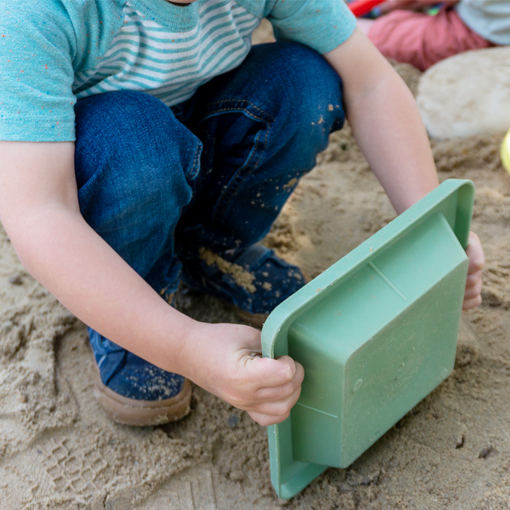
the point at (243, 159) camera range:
0.663 meters
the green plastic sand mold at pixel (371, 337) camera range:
0.512 meters
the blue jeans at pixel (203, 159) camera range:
0.671 meters
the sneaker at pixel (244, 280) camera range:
0.722 meters
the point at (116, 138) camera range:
0.572 meters
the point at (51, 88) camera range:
0.528 meters
